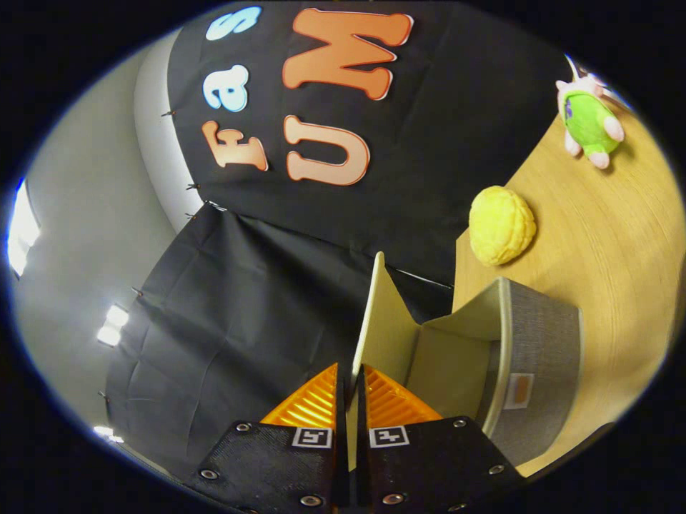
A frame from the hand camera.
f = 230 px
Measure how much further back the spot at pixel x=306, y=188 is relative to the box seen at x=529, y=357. 30.6 inches
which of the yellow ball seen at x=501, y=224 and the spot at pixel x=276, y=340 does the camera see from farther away The spot at pixel x=276, y=340
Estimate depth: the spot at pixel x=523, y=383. 4.5 inches
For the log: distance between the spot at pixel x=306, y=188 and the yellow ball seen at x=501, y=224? 29.5 inches
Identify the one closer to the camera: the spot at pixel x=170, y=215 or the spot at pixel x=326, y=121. The spot at pixel x=326, y=121
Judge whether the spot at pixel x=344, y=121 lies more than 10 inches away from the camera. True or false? True
